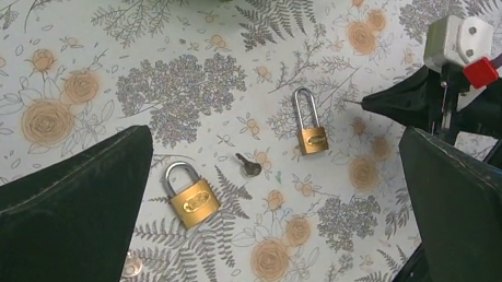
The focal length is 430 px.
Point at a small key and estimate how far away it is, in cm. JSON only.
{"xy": [251, 168], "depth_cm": 42.4}
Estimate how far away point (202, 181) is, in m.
0.394
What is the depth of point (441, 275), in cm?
11.4
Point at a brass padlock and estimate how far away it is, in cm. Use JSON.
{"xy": [195, 203], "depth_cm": 38.4}
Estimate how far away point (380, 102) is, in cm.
45.5
